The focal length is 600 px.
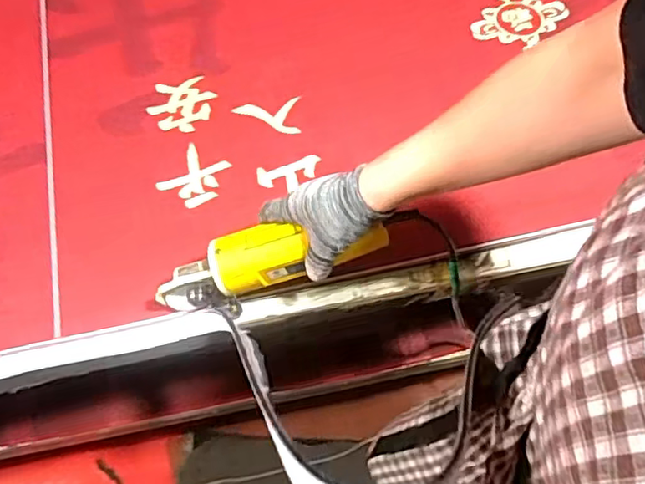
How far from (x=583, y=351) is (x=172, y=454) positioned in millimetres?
1111

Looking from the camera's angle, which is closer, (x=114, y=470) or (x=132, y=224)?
(x=132, y=224)

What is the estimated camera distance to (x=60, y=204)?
692mm

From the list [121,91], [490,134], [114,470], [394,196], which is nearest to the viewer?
[490,134]

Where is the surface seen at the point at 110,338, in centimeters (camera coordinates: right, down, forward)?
(-22.8, 10.4, 63.2)

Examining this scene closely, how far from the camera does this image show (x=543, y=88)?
39.9cm

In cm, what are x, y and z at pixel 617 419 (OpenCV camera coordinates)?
(9.8, 5.9, 20.6)

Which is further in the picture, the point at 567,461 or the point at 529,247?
the point at 529,247

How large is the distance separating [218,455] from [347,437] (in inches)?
10.26

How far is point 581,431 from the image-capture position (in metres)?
0.22

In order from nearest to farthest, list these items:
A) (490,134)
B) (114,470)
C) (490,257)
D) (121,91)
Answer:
1. (490,134)
2. (490,257)
3. (121,91)
4. (114,470)

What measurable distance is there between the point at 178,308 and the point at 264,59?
0.37 m

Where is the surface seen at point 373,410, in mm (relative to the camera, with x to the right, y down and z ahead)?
(103, 342, 1221)

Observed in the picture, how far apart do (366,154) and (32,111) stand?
0.44m

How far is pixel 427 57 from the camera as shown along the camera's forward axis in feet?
2.71

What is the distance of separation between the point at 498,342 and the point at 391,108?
0.36 meters

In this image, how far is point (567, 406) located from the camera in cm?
23.5

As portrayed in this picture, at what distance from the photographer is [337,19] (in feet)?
2.79

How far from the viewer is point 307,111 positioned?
30.63 inches

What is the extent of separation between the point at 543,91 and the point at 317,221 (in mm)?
211

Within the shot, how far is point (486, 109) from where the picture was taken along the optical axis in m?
0.43

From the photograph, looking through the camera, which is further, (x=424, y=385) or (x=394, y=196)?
(x=424, y=385)

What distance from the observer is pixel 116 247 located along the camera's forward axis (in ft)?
2.23
